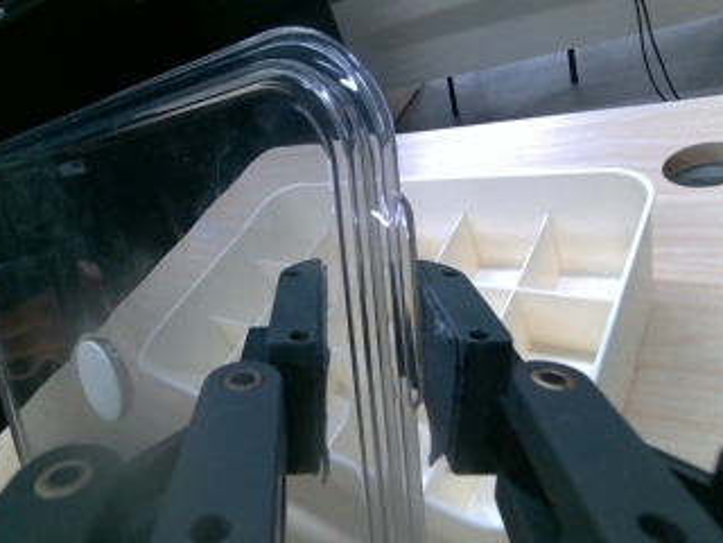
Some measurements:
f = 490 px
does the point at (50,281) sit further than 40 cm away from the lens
no
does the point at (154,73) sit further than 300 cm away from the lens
no
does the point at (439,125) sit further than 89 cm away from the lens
yes
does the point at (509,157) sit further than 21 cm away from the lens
yes
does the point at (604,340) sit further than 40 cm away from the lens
no
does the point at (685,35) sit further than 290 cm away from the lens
no
